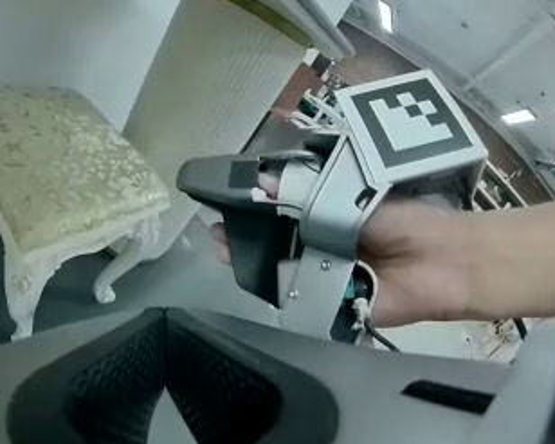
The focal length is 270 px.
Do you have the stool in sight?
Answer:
yes
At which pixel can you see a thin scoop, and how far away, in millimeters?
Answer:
The camera can't see the thin scoop from here.
